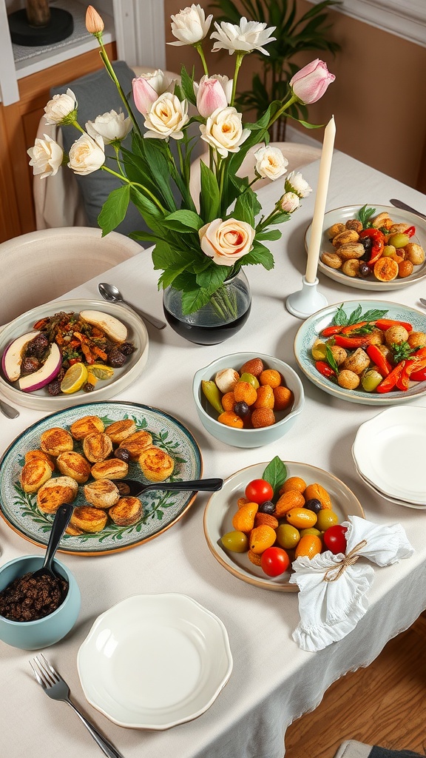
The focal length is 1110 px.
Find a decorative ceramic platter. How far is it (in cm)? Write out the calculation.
Location: (228, 508)
Endpoints: (210, 547), (339, 480)
Apparent size = √((339 - 210)² + (547 - 480)²) = 145 px
Real size ≈ 20.3 cm
Distance = focal length × real size / apparent size = 1110 × 20.3 / 145 = 155.4 cm
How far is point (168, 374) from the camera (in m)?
1.773
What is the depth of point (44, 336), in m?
1.794
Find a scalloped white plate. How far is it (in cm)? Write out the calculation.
Location: (154, 661)
Endpoints: (80, 681), (227, 642)
Apparent size = √((227 - 80)² + (681 - 642)²) = 152 px
Real size ≈ 19.1 cm
Distance = focal length × real size / apparent size = 1110 × 19.1 / 152 = 139.5 cm
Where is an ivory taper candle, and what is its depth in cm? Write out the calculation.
Location: (321, 200)
Endpoints: (310, 281), (333, 116)
Apparent size = √((333 - 310)² + (281 - 116)²) = 167 px
Real size ≈ 26.1 cm
Distance = focal length × real size / apparent size = 1110 × 26.1 / 167 = 173.5 cm
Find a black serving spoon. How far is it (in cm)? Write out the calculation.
Location: (171, 485)
Endpoints: (117, 485), (222, 485)
Apparent size = 222 - 117 = 105 px
Real size ≈ 14.8 cm
Distance = focal length × real size / apparent size = 1110 × 14.8 / 105 = 156.5 cm
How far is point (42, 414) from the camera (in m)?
1.713
